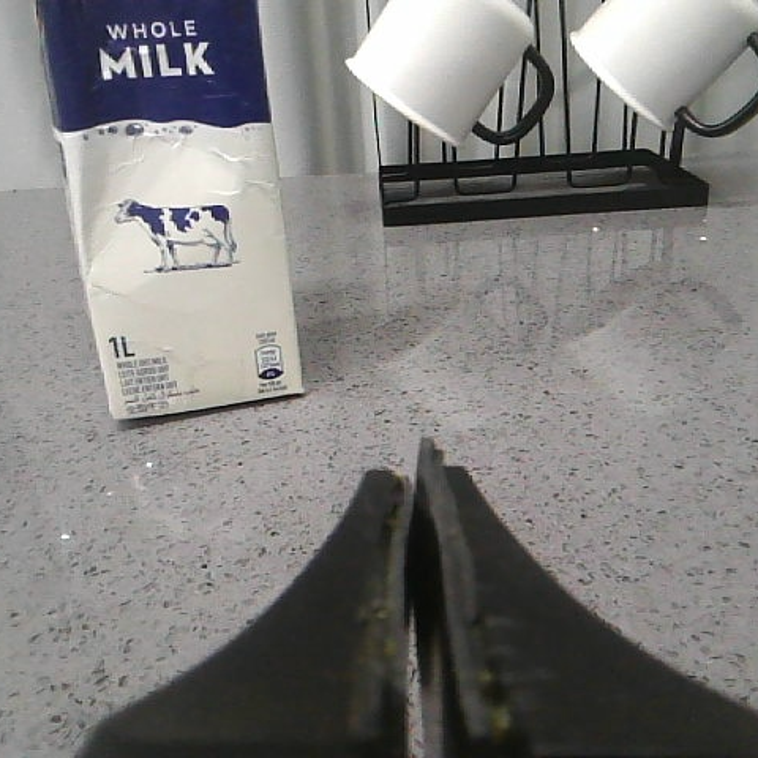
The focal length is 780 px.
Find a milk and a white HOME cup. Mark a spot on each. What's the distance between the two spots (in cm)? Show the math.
Milk: at (158, 79), depth ≈ 26.0 cm
White HOME cup: at (656, 51), depth ≈ 47.1 cm
Difference across the image ≈ 24.8 cm
Depth difference = 47.1 − 26.0 = 21.1 cm
Straight-line distance = √(difference across the image² + depth difference²) = √(24.8² + 21.1²) = 32.6 cm
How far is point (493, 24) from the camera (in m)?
0.456
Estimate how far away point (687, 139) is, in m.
0.686
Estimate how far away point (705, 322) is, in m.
0.369
